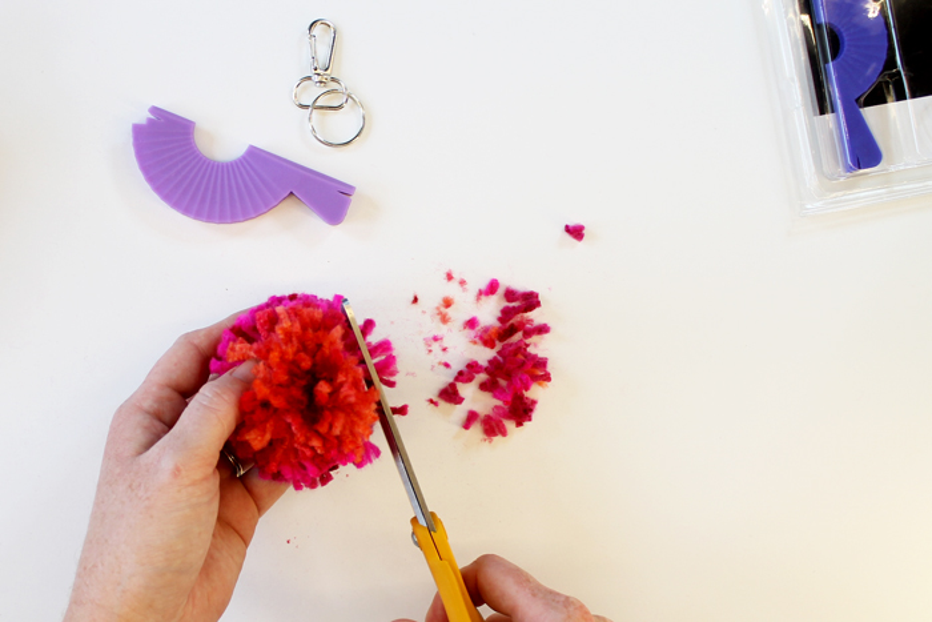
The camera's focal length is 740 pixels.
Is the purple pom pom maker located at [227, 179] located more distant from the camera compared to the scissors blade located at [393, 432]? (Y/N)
Y
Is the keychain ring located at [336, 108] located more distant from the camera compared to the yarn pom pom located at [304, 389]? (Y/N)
Y
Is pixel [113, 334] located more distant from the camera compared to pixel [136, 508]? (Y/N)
Y
